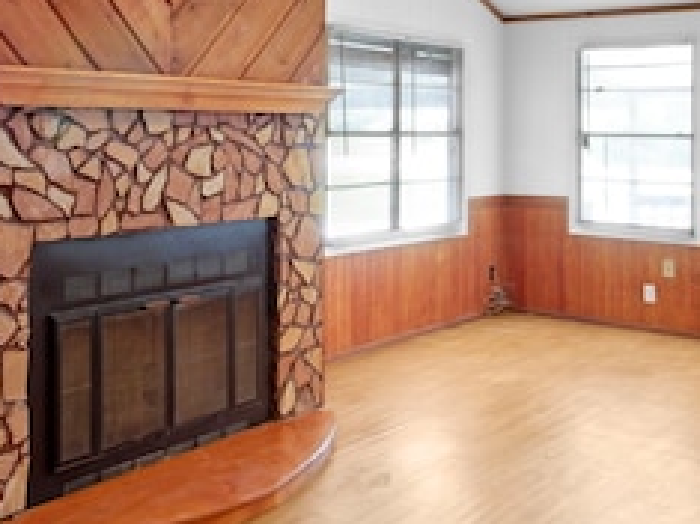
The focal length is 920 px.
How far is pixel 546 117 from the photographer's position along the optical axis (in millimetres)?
7171

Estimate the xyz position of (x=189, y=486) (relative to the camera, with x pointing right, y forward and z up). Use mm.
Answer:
(-607, 3477, -815)

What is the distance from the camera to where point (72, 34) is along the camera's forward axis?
10.2 feet

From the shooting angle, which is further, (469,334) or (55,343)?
(469,334)

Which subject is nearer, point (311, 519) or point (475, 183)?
point (311, 519)

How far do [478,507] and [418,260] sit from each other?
2.87m

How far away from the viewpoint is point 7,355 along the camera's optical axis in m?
3.04

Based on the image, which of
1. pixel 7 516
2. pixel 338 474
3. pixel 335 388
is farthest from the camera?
pixel 335 388

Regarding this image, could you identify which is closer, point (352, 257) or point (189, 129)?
point (189, 129)

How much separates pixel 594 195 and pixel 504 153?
28.3 inches

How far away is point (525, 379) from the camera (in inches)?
218

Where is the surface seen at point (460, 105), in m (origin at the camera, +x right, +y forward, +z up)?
(0.76, 6.70, 1.14)

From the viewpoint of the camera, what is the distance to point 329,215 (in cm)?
563

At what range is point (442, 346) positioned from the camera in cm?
623

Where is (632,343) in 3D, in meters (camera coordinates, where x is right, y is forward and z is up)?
(1.82, 6.56, -0.50)

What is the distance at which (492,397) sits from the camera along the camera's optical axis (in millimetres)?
5149

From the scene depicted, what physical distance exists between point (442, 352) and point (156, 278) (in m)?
2.84

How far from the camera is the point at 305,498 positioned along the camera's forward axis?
3.68 metres

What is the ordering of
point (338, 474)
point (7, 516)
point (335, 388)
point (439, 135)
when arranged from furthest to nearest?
point (439, 135)
point (335, 388)
point (338, 474)
point (7, 516)

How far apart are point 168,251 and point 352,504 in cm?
118

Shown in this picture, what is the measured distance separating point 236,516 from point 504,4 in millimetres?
4816

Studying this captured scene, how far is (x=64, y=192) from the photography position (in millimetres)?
3142

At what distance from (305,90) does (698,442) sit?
241 cm
